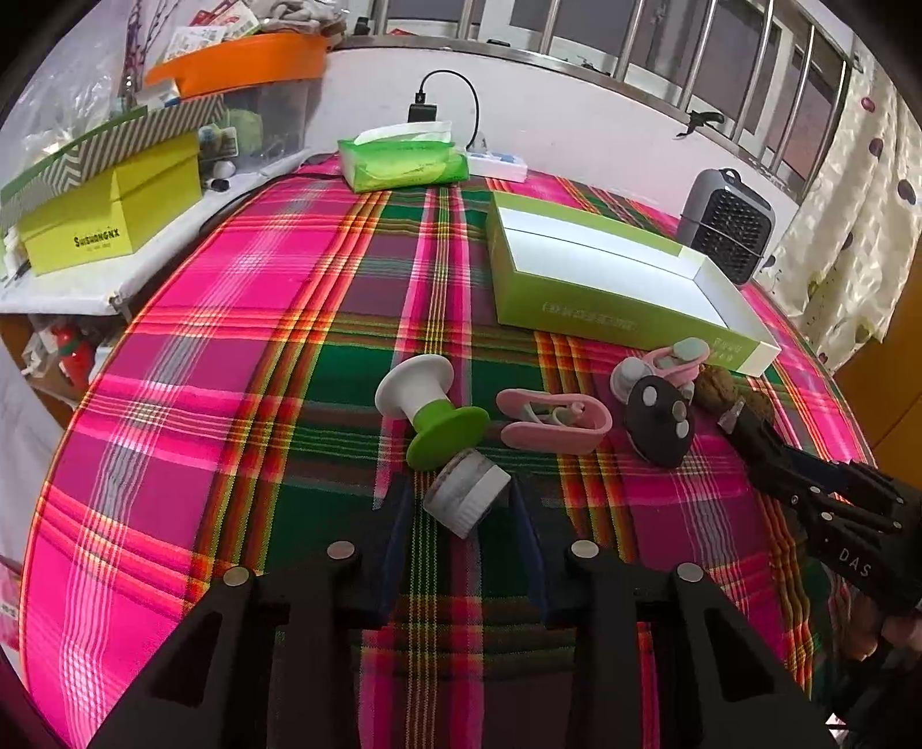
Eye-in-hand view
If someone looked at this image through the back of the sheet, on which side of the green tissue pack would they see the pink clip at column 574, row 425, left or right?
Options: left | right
left
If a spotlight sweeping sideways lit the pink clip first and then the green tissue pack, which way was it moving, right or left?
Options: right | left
left
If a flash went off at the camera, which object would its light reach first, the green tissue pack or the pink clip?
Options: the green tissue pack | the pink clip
the pink clip
